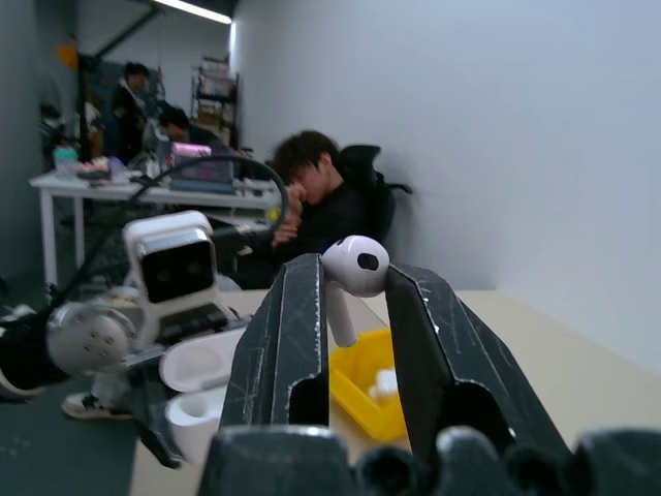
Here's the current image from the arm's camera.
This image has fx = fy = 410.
Question: i need the depth for the earbud located at (x=353, y=265)
No need to be exact. Use a full sentence.
Answer: In camera coordinates, the earbud located at (x=353, y=265) has a depth of 98 millimeters.

Question: Let me know the depth of the surface at (x=227, y=252). No need to be exact. Use a full sentence.
Answer: The surface at (x=227, y=252) lies at roughly 268 millimeters from the camera.

Question: Let me know the depth of the surface at (x=176, y=218). No need to be exact. Use a full sentence.
Answer: The camera sees the surface at (x=176, y=218) at a depth of 240 millimeters.

Question: Which one's further back, the surface at (x=383, y=413) or the surface at (x=319, y=353)? Use a full sentence.
Answer: Of the surface at (x=383, y=413) and the surface at (x=319, y=353), the more distant from the viewpoint is the surface at (x=383, y=413).

